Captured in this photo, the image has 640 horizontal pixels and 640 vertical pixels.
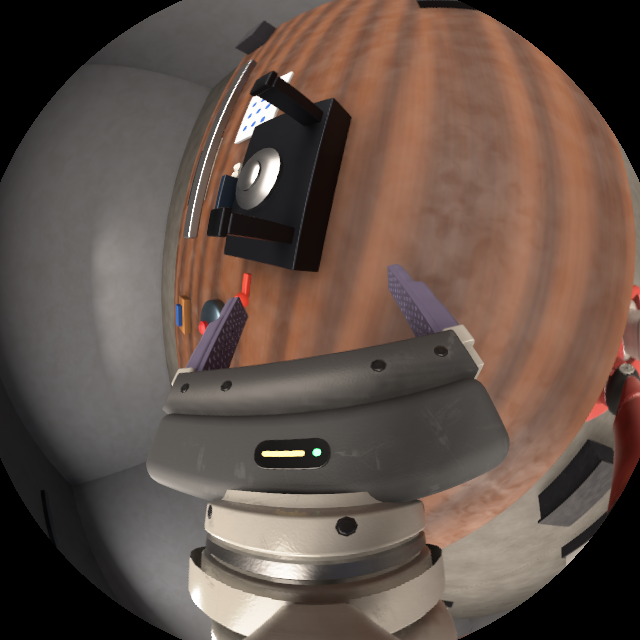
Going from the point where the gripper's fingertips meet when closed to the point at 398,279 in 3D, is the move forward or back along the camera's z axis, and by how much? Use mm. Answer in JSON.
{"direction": "back", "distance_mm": 30}

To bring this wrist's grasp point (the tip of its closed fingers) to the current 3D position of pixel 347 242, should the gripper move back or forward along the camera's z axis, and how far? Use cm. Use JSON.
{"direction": "forward", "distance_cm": 6.5}

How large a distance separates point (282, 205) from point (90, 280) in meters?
4.916

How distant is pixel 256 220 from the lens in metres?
0.158

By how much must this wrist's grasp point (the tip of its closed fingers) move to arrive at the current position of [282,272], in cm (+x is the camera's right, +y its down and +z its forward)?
(-4.6, -4.4, 12.6)

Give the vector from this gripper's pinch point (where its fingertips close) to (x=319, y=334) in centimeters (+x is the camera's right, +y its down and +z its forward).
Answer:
(0.5, 3.8, 10.3)

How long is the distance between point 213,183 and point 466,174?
0.497 meters

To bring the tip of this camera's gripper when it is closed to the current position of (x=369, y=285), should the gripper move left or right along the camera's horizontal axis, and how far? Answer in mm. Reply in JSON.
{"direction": "right", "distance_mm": 56}

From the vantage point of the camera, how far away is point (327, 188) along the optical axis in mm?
200

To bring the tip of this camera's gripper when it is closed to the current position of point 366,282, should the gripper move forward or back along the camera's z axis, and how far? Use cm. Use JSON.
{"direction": "forward", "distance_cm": 5.9}

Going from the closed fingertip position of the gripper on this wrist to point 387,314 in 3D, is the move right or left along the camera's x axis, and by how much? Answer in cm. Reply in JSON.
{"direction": "right", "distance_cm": 7.2}

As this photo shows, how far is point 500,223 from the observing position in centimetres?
12.3

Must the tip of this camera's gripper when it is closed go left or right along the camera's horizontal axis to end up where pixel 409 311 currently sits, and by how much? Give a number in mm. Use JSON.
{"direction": "right", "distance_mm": 55}

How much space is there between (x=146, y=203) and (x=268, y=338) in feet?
15.811

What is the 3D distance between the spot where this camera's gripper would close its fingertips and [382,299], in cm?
8.5

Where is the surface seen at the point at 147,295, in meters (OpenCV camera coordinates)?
(-3.766, -0.535, 3.480)

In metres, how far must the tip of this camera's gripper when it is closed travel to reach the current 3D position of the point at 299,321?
0.123

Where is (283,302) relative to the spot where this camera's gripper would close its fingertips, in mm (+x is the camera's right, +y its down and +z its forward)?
(-45, -3, 131)

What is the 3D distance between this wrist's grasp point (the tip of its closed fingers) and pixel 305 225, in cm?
8.8

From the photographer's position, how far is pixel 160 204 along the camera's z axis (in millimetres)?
2997
